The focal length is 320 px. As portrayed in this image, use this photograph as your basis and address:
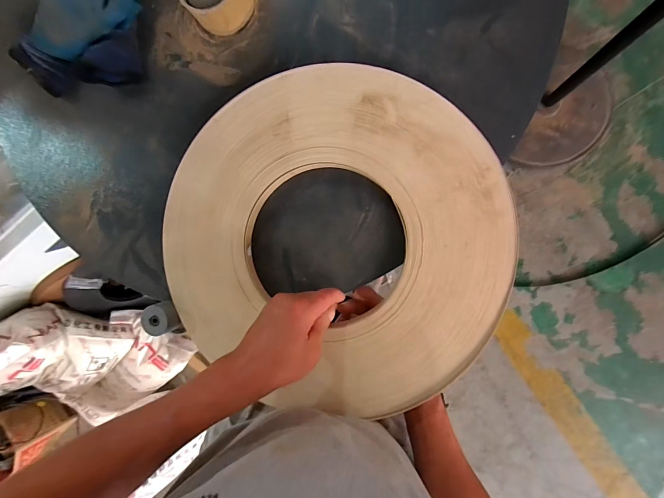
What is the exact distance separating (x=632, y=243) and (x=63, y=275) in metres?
1.94

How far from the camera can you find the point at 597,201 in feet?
3.68

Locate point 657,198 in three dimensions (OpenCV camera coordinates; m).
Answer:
(1.090, -0.168, 1.069)

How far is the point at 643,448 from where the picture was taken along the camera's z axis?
1.12 m

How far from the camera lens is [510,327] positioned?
115.8cm

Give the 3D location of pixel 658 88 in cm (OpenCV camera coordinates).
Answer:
(111.0, -54.6, 108.1)

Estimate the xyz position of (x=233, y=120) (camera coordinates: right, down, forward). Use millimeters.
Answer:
(-121, -158, 392)

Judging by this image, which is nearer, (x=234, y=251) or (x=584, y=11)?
(x=234, y=251)

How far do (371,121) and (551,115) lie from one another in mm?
1047

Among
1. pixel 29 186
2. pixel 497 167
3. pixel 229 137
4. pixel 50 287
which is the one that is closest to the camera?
pixel 497 167

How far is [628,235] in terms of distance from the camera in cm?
110.1

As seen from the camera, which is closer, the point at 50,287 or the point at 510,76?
the point at 510,76

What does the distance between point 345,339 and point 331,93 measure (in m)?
0.29

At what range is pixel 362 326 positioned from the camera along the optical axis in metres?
0.38

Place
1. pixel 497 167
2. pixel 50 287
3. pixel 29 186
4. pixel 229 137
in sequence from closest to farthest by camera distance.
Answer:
pixel 497 167
pixel 229 137
pixel 29 186
pixel 50 287

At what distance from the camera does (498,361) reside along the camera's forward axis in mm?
1168

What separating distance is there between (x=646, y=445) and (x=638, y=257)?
658 mm

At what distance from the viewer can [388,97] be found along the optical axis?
35.8 cm

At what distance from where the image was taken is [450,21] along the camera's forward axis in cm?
36.3

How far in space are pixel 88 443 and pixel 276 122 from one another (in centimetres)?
36.1

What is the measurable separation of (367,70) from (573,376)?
4.311 feet

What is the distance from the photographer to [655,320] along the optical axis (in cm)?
111.2

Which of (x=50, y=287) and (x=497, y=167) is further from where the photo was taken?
(x=50, y=287)
